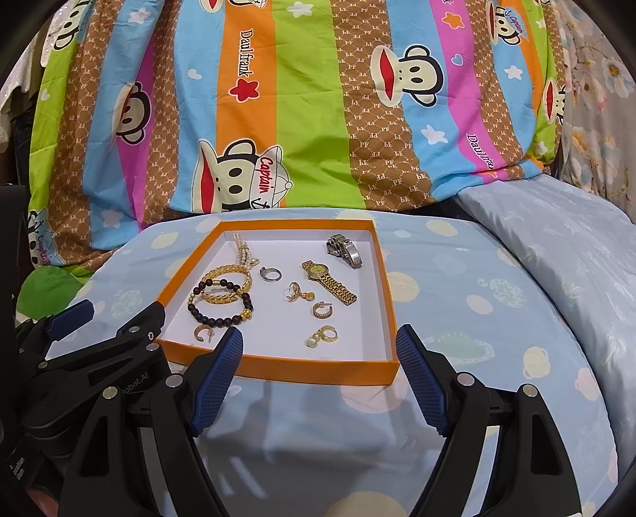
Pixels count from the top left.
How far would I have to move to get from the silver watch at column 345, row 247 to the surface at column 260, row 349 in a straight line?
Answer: 0.150 meters
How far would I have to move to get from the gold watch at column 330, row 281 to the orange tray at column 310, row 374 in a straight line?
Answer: 0.113 meters
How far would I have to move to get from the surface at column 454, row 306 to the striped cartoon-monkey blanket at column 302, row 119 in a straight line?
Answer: 0.449 meters
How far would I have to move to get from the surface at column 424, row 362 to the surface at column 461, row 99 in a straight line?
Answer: 0.694 meters
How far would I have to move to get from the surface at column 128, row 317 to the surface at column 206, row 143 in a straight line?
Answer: 0.370 meters
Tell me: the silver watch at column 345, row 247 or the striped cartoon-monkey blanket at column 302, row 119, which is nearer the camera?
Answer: the silver watch
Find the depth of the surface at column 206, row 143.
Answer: 0.418 meters
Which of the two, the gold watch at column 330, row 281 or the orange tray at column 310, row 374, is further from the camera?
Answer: the gold watch
